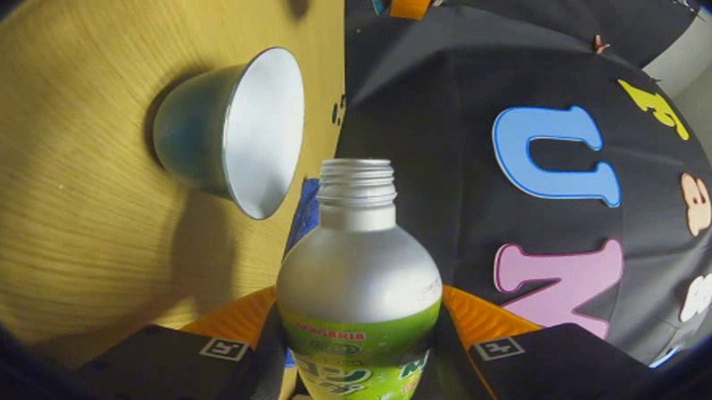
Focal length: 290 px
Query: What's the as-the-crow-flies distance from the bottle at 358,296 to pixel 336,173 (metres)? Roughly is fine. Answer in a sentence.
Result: The actual distance between the bottle at 358,296 and pixel 336,173 is close to 0.05m.
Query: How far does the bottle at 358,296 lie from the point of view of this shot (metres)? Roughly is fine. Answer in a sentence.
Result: The distance between the camera and the bottle at 358,296 comes out to 0.09m.
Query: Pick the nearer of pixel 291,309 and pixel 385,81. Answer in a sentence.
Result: Between pixel 291,309 and pixel 385,81, the one closer to the camera is pixel 291,309.
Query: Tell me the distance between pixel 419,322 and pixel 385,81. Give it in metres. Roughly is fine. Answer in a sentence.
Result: Measured point to point, pixel 419,322 and pixel 385,81 are 0.59m apart.
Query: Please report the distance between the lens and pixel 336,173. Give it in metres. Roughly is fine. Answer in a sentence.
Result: Pixel 336,173 lies at roughly 0.10m from the camera.
